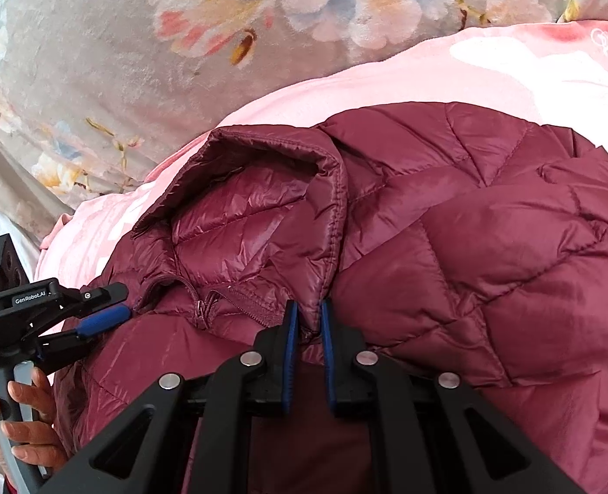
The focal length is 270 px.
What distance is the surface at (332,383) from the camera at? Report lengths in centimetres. 7.1 centimetres.
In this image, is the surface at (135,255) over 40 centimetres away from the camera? No.
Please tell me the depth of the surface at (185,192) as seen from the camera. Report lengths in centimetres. 22.8 centimetres.
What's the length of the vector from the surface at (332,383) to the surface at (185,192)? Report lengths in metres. 0.216 metres.
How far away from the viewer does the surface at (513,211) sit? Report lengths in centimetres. 7.2 centimetres.
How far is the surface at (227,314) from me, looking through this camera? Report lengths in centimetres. 15.2 centimetres.
